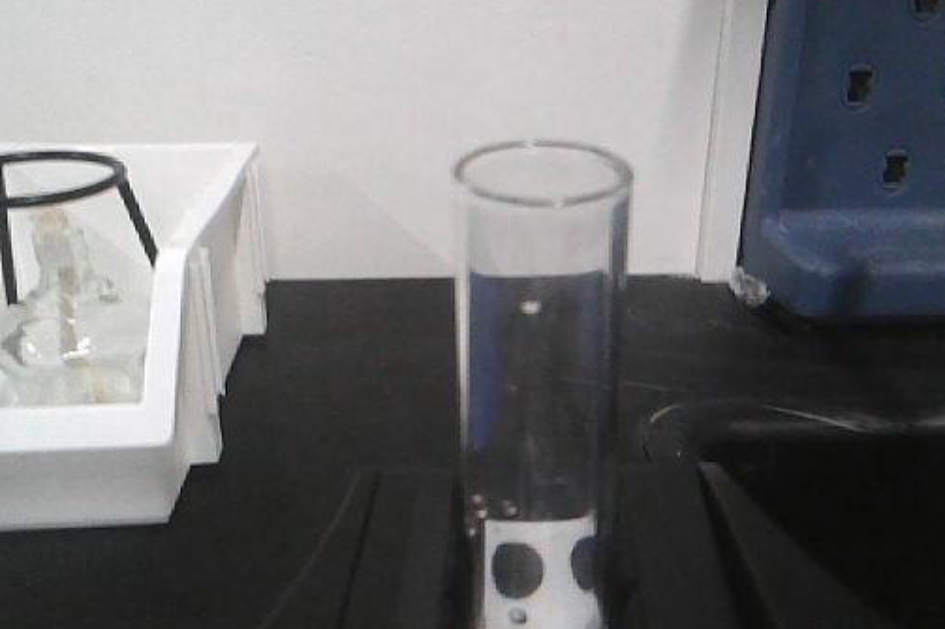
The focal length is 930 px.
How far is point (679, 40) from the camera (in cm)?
61.1
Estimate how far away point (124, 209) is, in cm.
45.6
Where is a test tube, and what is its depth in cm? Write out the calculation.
Location: (543, 205)
Opposite edges: (463, 454), (611, 454)
Apparent size = 611 - 463 = 148 px
Actual size ≈ 1.7 cm
Distance = focal length · actual size / apparent size = 930 · 1.7 / 148 = 10.7 cm
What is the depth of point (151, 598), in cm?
36.0
